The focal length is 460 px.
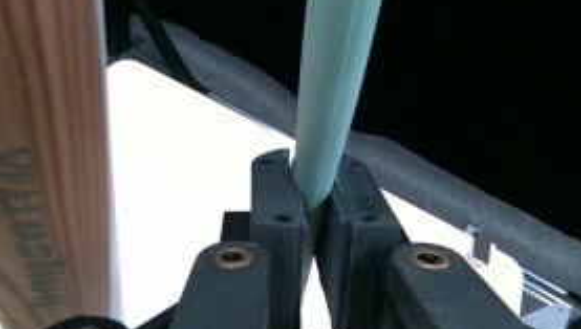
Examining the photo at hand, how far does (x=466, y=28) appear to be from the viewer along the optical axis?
3.587 ft

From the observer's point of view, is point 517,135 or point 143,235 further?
point 517,135

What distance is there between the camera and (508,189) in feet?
4.549

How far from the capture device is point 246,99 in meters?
1.466

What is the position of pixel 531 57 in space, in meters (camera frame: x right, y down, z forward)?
(0.550, -0.243, 1.070)

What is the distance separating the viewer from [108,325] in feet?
0.203

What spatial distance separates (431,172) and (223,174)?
43.65 inches

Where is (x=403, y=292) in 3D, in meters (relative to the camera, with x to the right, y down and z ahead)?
(0.018, 0.020, 0.071)

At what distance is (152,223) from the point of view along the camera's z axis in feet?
1.563

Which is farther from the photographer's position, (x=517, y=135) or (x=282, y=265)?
(x=517, y=135)

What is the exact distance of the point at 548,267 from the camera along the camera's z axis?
1.381 meters

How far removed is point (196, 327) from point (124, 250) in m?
0.422

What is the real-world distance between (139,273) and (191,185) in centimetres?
12.6

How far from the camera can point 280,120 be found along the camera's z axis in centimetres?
145.3

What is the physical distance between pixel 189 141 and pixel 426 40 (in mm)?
803

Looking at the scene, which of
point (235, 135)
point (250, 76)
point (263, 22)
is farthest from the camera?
point (250, 76)

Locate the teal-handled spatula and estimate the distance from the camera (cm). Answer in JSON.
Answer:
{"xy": [340, 66], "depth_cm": 7.7}

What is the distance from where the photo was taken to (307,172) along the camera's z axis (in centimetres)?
9.4
